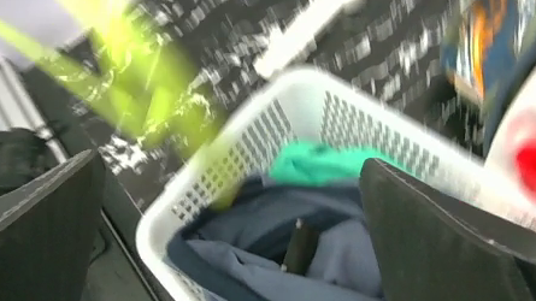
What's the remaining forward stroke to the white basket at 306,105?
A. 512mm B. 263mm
B
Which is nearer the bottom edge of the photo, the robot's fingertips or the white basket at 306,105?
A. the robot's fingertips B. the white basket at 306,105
A
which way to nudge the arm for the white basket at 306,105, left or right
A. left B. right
B
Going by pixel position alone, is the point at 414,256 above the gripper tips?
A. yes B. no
B
